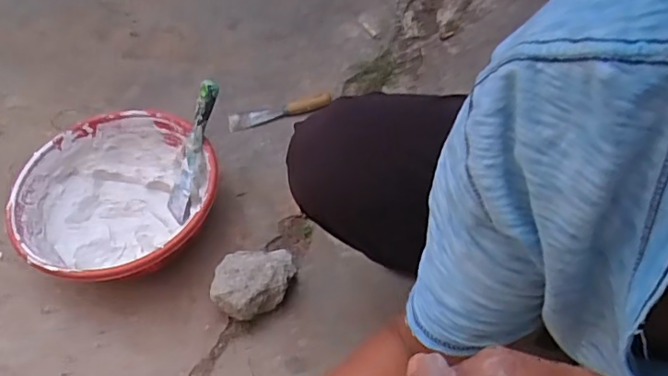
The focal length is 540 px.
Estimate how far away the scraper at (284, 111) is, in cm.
90.0
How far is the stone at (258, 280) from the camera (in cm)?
69.2
